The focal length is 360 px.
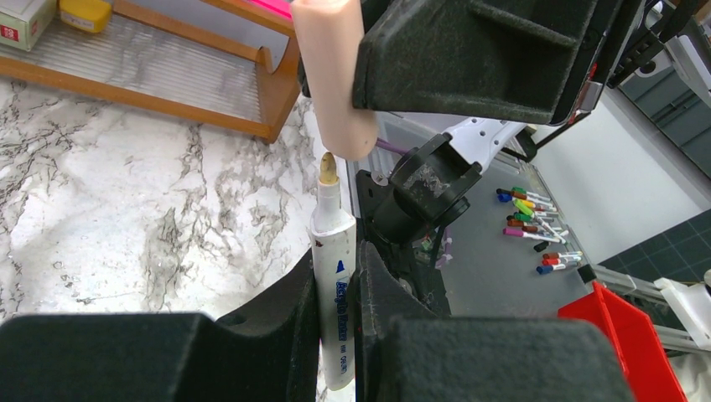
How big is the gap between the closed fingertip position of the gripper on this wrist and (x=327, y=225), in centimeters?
5.5

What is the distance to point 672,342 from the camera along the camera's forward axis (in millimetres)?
687

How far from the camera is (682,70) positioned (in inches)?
21.26

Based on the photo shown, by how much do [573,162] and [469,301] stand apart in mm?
2325

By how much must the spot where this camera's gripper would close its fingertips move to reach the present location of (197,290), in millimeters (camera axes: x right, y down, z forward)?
(-134, 56, 167)

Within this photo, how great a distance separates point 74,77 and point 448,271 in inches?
19.27

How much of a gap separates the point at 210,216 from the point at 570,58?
0.342 m

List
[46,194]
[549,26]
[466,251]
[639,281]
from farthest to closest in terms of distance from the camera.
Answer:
[639,281], [466,251], [46,194], [549,26]

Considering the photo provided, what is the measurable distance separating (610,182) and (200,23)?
2388mm

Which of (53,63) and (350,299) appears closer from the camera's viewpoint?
(350,299)

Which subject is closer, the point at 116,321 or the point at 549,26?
the point at 116,321

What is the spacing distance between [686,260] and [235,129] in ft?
6.745

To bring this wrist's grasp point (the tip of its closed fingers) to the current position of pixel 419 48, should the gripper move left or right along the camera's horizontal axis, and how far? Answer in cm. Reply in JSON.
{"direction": "right", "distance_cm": 1.9}

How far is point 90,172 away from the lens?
0.330 m

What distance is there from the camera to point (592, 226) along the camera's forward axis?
2.179 meters

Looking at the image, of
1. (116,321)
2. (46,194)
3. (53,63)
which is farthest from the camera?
(53,63)

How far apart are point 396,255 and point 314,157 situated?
0.585 ft

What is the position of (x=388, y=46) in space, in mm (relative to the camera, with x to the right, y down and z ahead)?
(5, -28, 64)

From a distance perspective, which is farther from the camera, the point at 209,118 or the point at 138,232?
the point at 209,118

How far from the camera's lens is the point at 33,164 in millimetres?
308

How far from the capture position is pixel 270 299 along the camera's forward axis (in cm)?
8.7

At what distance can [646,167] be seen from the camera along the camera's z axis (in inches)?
79.22

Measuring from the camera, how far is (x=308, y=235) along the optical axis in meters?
0.418

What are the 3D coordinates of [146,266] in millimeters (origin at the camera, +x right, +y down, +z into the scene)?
(-180, 52, 306)

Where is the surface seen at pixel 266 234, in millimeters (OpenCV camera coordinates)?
(-99, 32, 390)

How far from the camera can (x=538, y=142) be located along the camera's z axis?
1653 millimetres

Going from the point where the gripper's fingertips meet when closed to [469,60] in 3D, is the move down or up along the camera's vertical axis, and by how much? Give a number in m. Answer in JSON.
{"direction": "up", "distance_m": 0.054}
